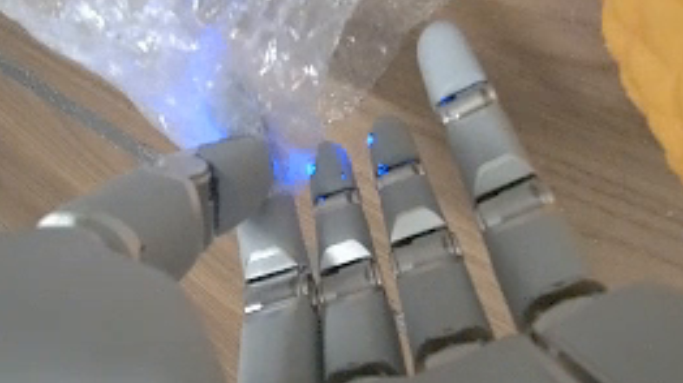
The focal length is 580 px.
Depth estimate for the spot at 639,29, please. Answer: 14.6 centimeters.
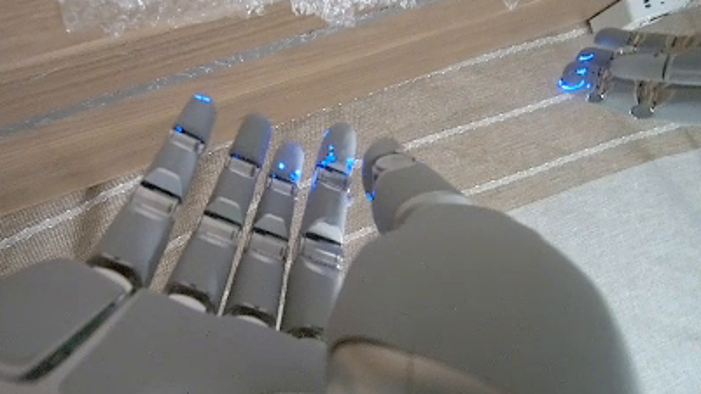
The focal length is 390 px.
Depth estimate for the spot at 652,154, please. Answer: 93.1 centimeters.
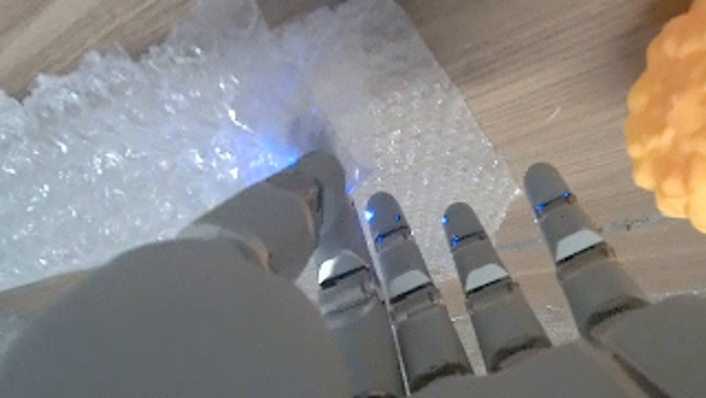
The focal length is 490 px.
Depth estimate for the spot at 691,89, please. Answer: 15.7 centimeters.
